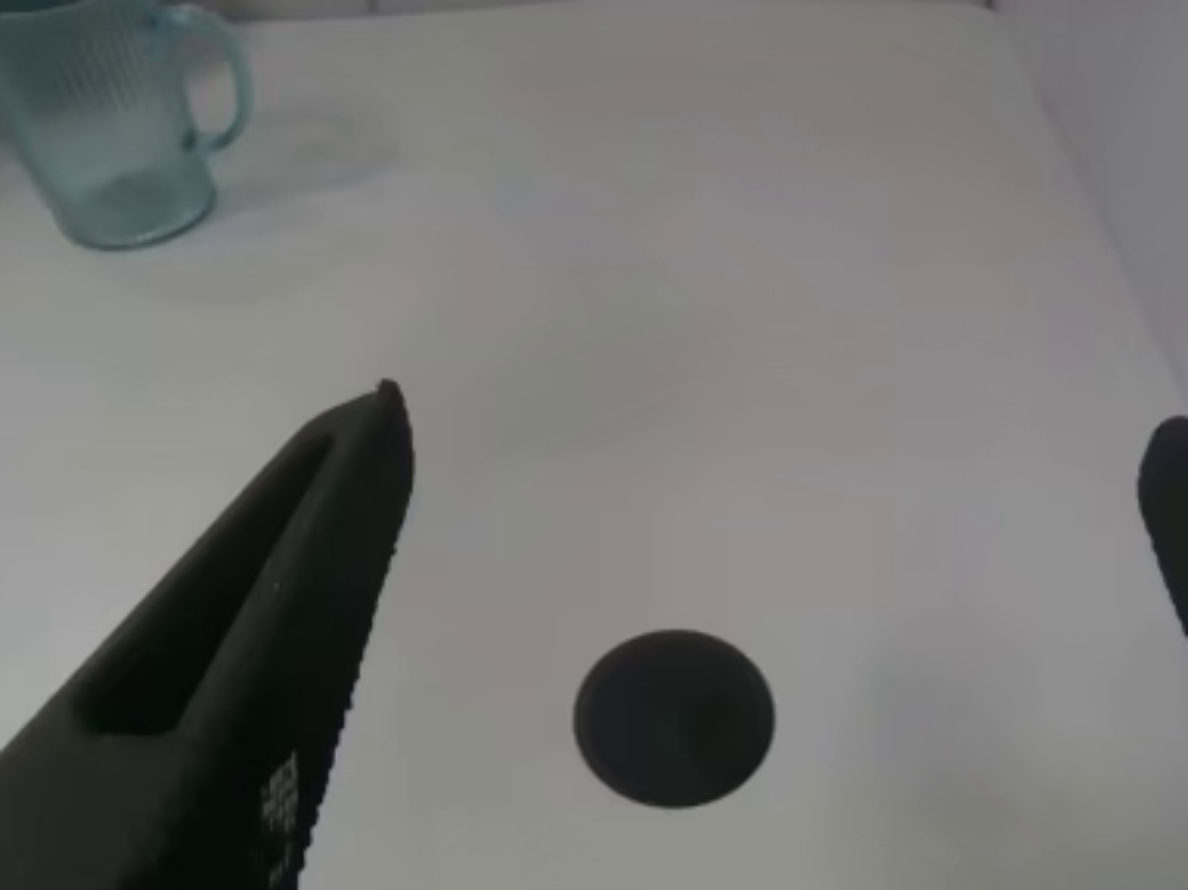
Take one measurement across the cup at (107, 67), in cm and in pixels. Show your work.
Real size ≈ 9.8 cm
Edge pixels: (3, 136), (200, 6)
Size in pixels = √((200 − 3)² + (136 − 6)²) = 236 px
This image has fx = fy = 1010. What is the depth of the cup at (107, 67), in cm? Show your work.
Depth = focal length × real size / size in pixels = 1010 × 9.8 / 236 = 41.9 cm
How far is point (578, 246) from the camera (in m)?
0.464
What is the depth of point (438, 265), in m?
0.453
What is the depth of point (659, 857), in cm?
26.9
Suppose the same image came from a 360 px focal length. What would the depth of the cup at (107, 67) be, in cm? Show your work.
Depth = focal length × real size / size in pixels = 360 × 9.8 / 236 = 14.9 cm
